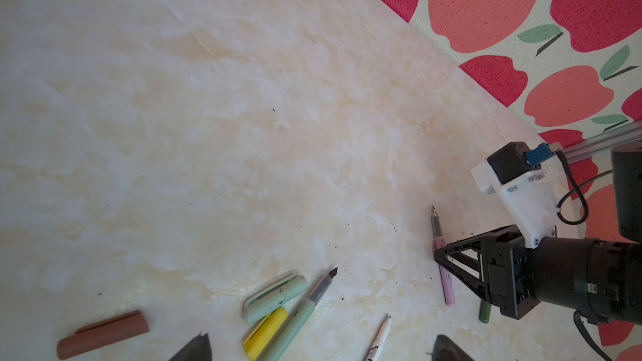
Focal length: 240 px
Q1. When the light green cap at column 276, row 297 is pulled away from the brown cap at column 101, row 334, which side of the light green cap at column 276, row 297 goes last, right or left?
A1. Left.

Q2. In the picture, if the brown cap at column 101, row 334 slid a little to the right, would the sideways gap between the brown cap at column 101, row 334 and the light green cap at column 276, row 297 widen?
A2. No.

